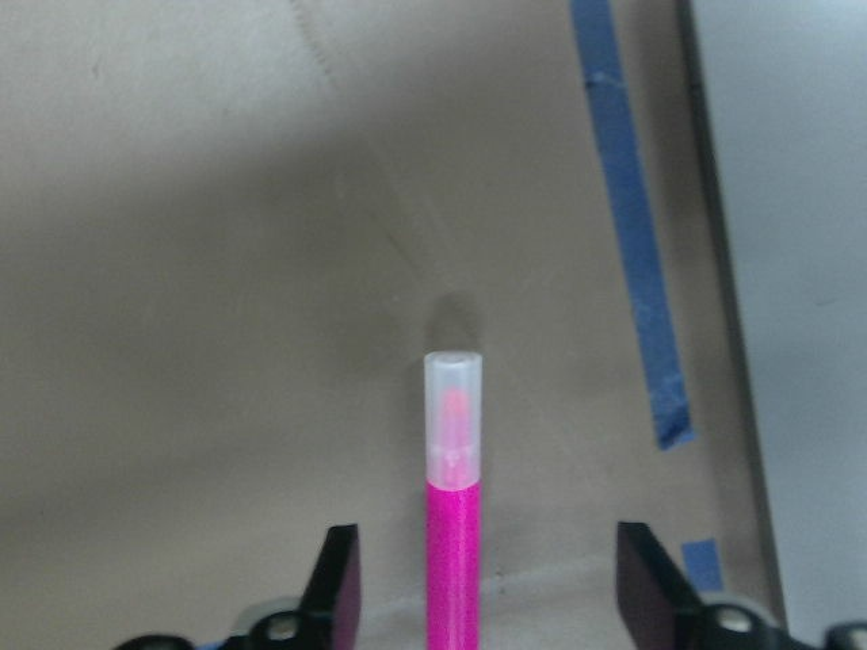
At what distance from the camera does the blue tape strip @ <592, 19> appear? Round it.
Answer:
6in.
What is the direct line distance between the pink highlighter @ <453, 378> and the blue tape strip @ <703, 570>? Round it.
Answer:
4in.
